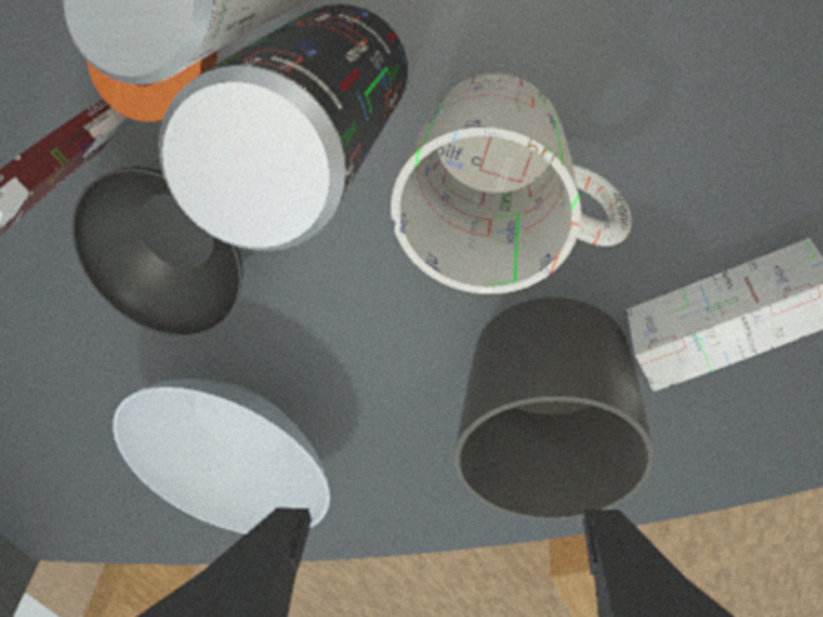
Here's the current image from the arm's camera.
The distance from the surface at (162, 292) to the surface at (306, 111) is 0.242m.
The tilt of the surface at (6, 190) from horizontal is 90 degrees.
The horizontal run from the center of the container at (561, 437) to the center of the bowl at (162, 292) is 0.249m.
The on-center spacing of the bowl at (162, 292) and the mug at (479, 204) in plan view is 0.200m.
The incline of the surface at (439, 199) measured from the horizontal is 87 degrees.
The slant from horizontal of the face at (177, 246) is 0 degrees.
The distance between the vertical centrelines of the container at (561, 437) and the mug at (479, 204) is 0.152m.
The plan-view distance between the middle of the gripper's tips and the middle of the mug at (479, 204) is 0.010m.
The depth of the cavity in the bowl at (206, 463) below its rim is 0.051m.
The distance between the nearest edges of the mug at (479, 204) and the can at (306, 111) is 0.014m.
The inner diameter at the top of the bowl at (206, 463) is 0.168m.
